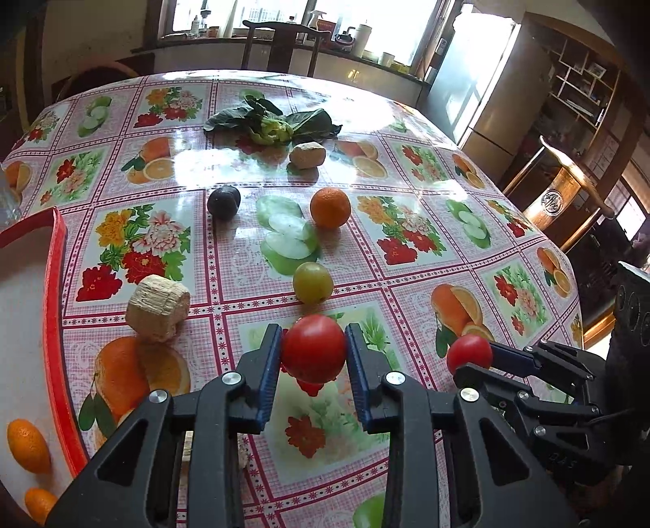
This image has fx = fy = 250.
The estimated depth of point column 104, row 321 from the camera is 11.7 cm.
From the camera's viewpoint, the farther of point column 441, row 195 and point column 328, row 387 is point column 441, row 195.
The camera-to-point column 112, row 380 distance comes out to 9.9 cm.
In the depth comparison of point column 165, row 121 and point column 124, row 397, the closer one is point column 124, row 397.
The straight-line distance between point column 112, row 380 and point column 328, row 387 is 13.0 cm.
